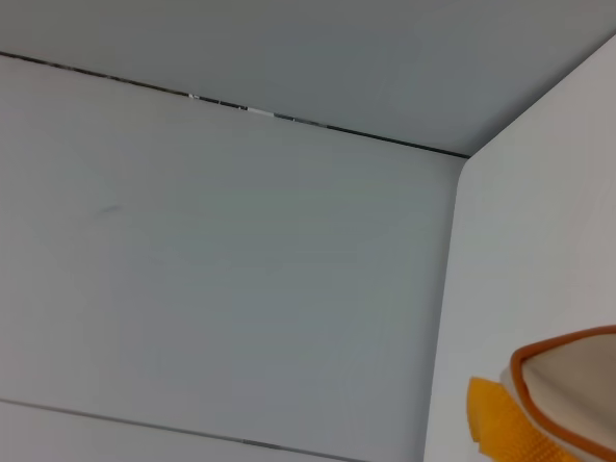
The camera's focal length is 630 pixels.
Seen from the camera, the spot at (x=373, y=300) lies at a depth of 0.790 m.
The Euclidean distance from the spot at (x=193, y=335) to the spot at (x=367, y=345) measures 0.213 m.
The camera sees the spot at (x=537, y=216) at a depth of 0.579 m.
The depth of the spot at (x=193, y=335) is 0.750 m.
